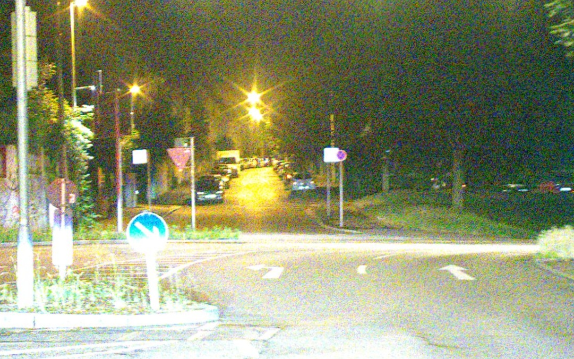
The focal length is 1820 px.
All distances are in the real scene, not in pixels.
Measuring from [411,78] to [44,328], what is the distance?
5551 centimetres

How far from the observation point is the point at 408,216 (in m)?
72.7

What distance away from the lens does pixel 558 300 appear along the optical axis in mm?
23004

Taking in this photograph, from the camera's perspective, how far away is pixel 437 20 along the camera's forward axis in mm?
74391

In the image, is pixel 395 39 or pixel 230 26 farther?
pixel 395 39

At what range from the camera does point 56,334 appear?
1784 centimetres

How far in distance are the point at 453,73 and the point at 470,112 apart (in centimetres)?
173

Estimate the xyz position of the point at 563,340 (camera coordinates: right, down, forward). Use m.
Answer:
(2.54, 1.47, 16.87)

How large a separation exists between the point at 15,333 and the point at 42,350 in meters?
2.06

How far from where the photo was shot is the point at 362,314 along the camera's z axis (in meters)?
20.3

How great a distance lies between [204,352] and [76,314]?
318 centimetres

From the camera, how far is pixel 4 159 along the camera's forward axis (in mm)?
51396

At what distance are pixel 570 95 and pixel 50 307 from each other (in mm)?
56463

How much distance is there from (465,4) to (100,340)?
56.7m

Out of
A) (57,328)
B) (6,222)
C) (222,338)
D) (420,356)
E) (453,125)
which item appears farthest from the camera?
(453,125)

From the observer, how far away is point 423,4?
77310 millimetres

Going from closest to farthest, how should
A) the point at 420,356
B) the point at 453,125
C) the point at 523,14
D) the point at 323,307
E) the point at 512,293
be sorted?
the point at 420,356 < the point at 323,307 < the point at 512,293 < the point at 523,14 < the point at 453,125

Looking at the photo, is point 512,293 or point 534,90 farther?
point 534,90

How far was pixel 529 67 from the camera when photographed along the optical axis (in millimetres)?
74497

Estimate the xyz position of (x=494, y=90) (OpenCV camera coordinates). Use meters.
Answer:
(8.15, -3.49, 72.15)

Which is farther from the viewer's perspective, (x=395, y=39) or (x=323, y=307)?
(x=395, y=39)

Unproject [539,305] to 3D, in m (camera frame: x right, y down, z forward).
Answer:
(3.02, 1.49, 21.91)

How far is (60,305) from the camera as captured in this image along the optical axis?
19.3 metres
